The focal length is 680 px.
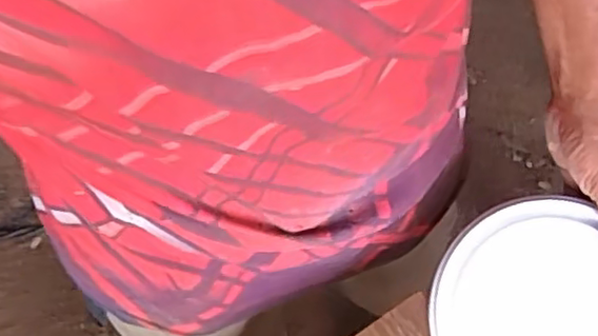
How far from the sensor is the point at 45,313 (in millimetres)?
1347

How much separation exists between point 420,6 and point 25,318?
1.25 m

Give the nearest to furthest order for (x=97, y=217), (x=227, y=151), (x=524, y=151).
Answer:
(x=227, y=151) → (x=97, y=217) → (x=524, y=151)

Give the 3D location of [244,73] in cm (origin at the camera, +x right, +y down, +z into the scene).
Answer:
(-2.3, -4.1, 30.6)

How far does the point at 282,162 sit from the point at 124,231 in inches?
5.12

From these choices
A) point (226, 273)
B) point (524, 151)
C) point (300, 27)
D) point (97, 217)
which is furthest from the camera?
point (524, 151)

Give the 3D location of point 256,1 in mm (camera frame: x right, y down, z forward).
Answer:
(-15, -63, 267)

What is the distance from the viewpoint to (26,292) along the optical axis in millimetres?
1376

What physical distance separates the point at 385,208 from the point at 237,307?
15.6 centimetres

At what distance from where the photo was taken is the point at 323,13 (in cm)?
28.0

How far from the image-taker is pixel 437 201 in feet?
1.95

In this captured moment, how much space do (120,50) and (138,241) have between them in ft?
0.69

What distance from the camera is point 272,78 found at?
1.028ft

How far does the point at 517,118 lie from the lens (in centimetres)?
135.4

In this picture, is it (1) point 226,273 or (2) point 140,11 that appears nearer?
(2) point 140,11

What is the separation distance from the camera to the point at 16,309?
1.37 meters

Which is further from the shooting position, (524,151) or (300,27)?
(524,151)

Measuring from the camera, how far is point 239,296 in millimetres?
547

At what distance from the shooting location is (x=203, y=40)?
11.09 inches

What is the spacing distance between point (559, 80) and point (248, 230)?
0.24 metres

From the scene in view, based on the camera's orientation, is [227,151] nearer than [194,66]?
No

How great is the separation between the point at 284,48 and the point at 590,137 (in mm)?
261

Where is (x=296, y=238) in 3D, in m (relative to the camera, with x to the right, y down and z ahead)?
(-0.001, 0.045, 0.439)
